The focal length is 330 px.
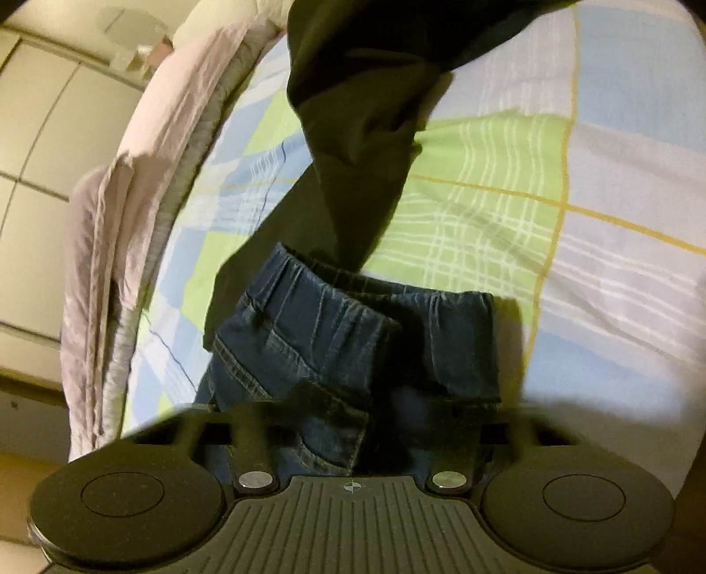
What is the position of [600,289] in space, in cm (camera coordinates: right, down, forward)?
(11.1, -0.7, 12.0)

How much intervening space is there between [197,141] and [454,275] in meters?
0.703

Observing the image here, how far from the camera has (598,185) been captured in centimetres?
12.6

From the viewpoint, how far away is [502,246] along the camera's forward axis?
0.527 ft

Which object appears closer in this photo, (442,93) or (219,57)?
(442,93)

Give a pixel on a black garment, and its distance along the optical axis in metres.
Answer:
(362, 111), 0.224 metres

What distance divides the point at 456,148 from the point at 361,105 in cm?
8.7

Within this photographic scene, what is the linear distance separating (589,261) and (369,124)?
18.3 cm

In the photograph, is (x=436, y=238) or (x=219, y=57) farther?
(x=219, y=57)

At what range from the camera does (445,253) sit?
7.21 inches

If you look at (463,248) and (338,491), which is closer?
(338,491)

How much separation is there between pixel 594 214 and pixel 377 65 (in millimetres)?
201

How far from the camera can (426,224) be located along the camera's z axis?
199 mm

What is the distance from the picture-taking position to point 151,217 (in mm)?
604

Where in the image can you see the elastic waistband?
(353, 318)

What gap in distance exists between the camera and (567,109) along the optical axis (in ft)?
0.463

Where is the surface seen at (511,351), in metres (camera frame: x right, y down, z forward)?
(0.075, 0.022, 0.146)

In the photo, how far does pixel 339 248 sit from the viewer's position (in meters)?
0.221

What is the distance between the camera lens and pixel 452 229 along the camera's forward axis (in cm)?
18.4
